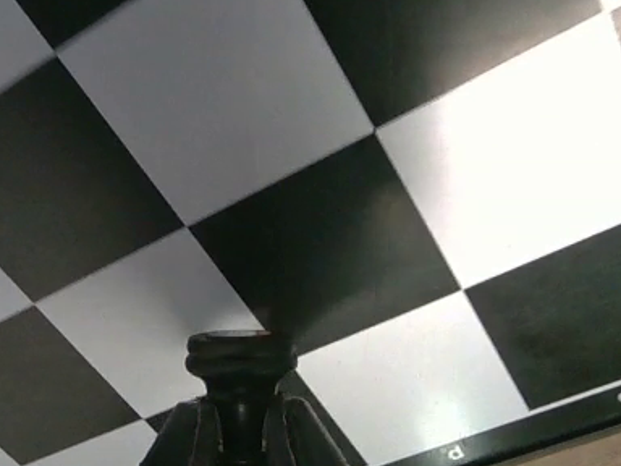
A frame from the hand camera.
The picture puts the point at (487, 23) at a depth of 0.081 m.
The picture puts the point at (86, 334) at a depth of 0.107 m.
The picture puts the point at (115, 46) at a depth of 0.081 m.
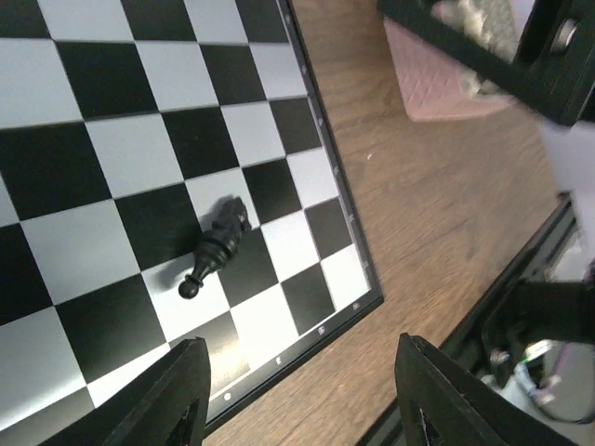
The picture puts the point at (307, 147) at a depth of 0.218 m.
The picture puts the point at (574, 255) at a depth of 0.564 m.
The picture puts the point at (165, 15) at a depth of 0.171 m.
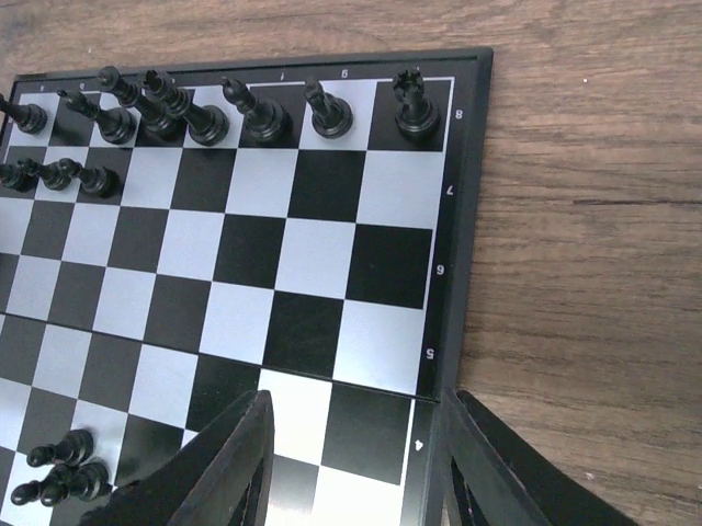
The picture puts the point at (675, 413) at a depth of 0.146 m.
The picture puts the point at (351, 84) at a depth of 0.187 m.
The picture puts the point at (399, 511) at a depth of 0.153 m.
